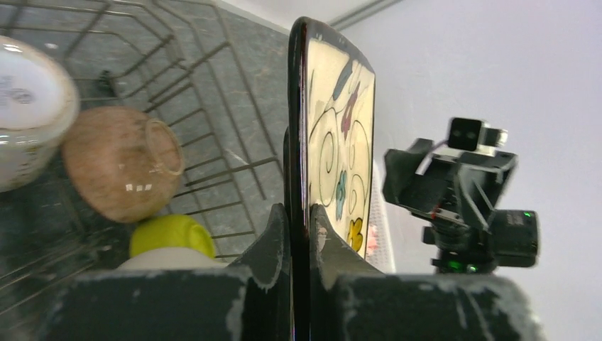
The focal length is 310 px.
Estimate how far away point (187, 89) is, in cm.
52.2
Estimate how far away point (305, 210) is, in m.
0.113
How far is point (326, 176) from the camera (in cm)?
15.3
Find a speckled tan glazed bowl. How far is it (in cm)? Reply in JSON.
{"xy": [122, 150], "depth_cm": 28.8}
